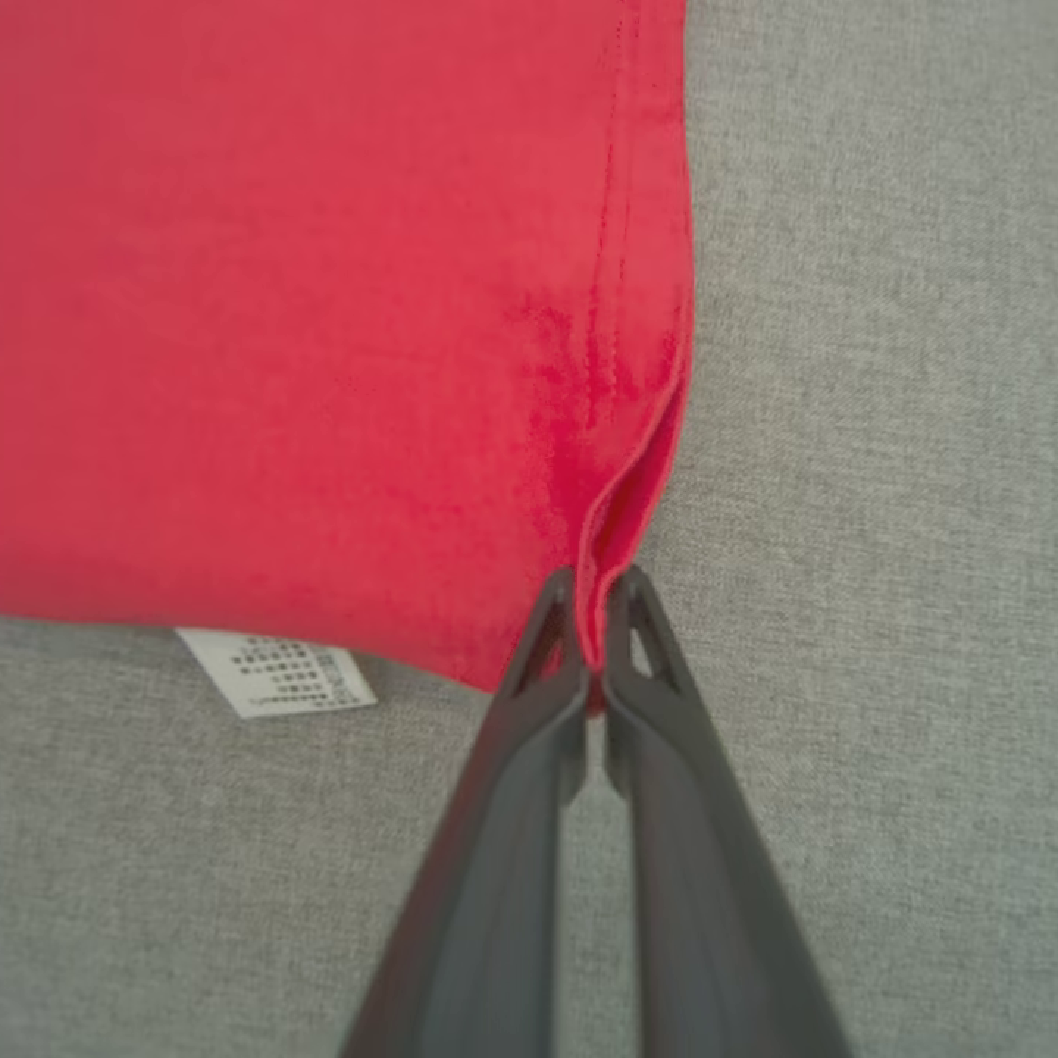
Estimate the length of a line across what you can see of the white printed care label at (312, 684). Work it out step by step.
Actual size ≈ 3.1 cm
Edges: (205, 671), (372, 692)
Size in pixels = √((372 - 205)² + (692 - 671)²) = 168 px
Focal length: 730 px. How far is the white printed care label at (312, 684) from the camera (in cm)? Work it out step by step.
Depth = focal length · actual size / size in pixels = 730 · 3.1 / 168 = 13.5 cm
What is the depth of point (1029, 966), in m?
0.145
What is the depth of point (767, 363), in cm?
16.4
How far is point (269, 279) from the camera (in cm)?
15.1
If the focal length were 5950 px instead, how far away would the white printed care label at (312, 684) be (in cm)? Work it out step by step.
Depth = focal length · actual size / size in pixels = 5950 · 3.1 / 168 = 109.8 cm
